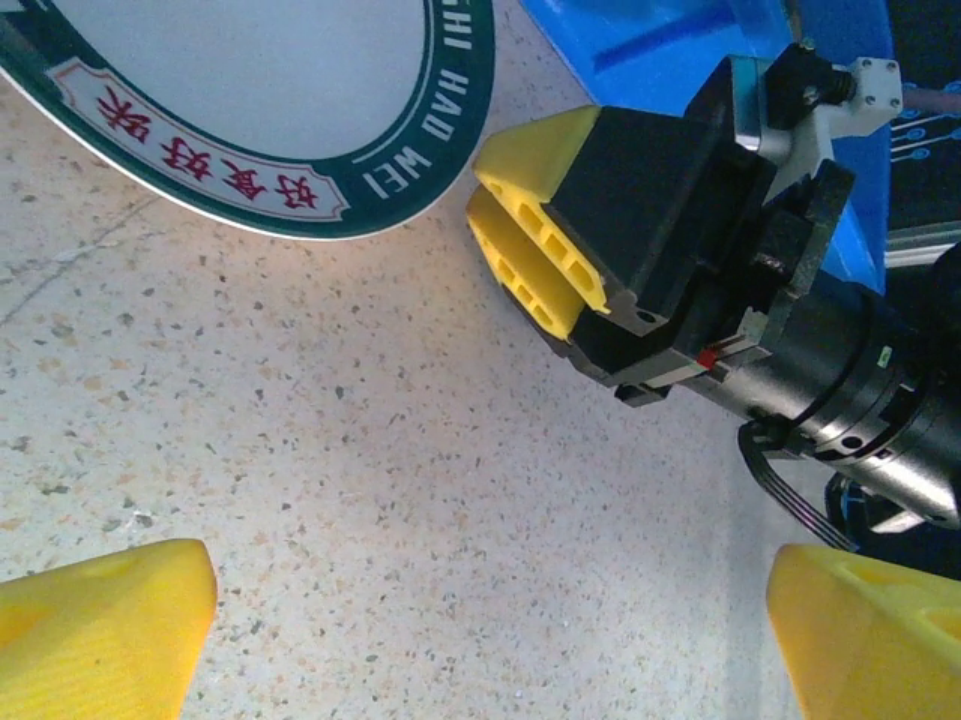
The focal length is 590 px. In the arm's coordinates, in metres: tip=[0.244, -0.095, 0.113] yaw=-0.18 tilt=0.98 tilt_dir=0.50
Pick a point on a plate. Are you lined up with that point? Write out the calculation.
Plate: pixel (292, 119)
Spot straight below the gripper: (209, 500)
Offset right in the picture ≈ 0.017 m
Offset up in the picture ≈ 0.114 m
Picture right, in the arm's axes = (cos(yaw), sin(yaw)) = (cos(-0.18), sin(-0.18)) = (0.984, -0.179)
Picture up, in the arm's axes = (-sin(yaw), cos(yaw)) = (0.179, 0.984)
Move = offset right × picture right + offset up × picture up = 0.017 × (0.984, -0.179) + 0.114 × (0.179, 0.984) = (0.037, 0.109) m
New position = tip + move = (0.244, -0.095) + (0.037, 0.109) = (0.281, 0.014) m
Distance to move = √(0.037² + 0.109²) = 0.115 m
Lined up (within 0.02 m)? 0.115 ≥ 0.02, so no
